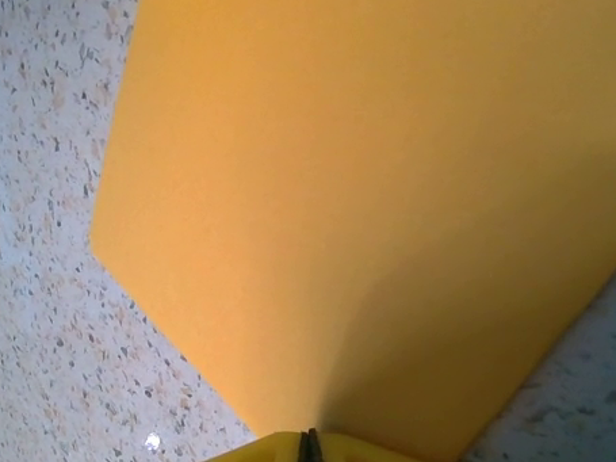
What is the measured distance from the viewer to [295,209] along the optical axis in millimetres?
89

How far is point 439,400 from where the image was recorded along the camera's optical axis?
7.6 centimetres

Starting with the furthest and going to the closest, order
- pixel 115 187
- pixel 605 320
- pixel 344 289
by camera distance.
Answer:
pixel 115 187, pixel 344 289, pixel 605 320

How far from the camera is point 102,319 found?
13.8cm

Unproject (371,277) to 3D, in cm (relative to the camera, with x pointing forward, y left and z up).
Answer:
(8.1, -1.0, -0.7)

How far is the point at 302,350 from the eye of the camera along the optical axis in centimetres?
9.2

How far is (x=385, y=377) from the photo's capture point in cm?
8.2

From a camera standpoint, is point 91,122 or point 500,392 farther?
point 91,122

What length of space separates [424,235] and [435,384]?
2.2cm

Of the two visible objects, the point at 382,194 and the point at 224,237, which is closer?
the point at 382,194

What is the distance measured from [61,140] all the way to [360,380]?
0.101m

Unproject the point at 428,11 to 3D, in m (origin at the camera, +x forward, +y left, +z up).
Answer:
(0.070, -0.016, 0.028)

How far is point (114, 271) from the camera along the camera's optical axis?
130 mm

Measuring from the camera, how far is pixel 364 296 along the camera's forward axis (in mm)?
82

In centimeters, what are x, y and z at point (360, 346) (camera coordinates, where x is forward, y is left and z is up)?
(8.4, -0.8, -1.8)

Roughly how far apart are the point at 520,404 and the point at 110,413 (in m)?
0.114

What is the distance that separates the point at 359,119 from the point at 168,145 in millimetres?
47

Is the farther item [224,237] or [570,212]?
[224,237]

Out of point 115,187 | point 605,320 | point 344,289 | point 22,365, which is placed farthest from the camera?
point 22,365

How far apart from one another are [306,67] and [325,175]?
0.017m

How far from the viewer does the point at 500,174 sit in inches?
2.63

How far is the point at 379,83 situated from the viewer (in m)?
0.076
